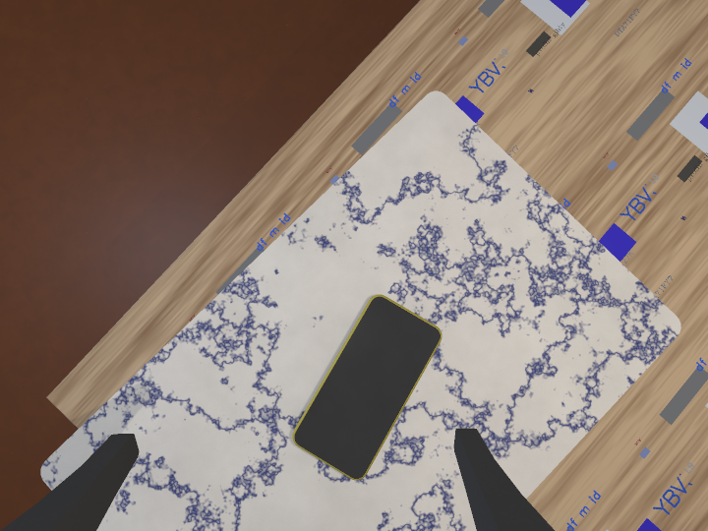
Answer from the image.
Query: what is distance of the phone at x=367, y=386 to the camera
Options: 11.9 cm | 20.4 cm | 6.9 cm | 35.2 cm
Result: 35.2 cm
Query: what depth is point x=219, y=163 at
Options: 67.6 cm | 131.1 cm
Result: 131.1 cm
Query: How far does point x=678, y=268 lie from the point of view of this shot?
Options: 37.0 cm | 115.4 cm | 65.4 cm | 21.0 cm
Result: 37.0 cm
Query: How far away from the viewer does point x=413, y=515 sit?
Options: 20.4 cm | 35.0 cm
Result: 35.0 cm
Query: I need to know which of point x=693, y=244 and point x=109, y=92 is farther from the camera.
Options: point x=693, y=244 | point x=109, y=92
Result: point x=109, y=92
